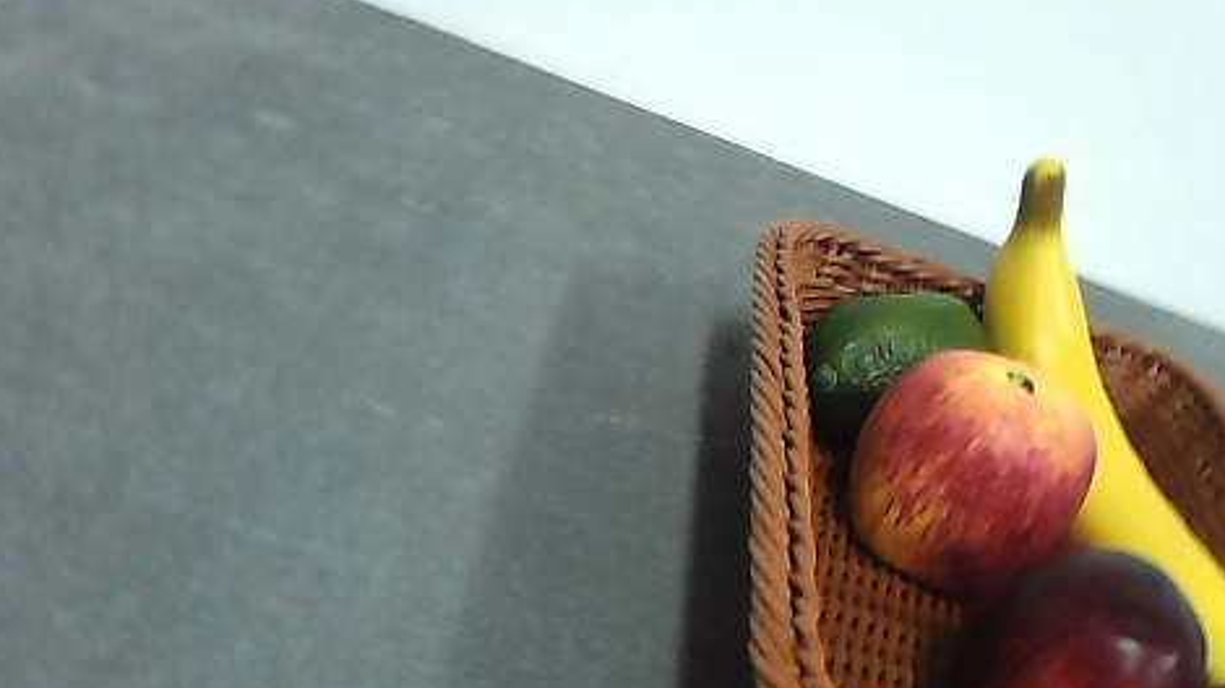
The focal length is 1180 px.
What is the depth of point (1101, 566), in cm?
30.2
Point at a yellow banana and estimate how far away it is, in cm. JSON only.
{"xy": [1033, 301], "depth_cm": 42.5}
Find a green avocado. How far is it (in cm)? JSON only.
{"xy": [877, 334], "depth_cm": 40.0}
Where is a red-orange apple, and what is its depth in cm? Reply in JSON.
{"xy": [973, 446], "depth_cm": 33.7}
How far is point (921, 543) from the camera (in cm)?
35.3
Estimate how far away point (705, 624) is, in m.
0.334
